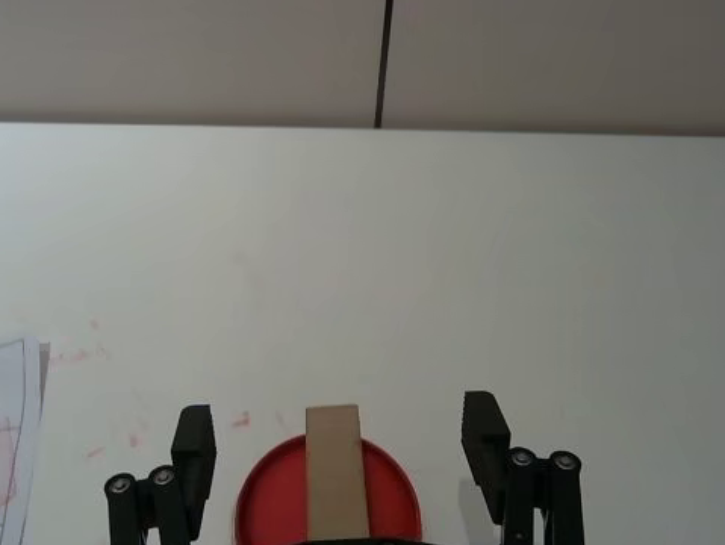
**At which pixel can you see the dish, and how far away, in centimeters?**
(271, 497), 21.5 cm

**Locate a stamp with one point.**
The camera can't see the stamp from here.

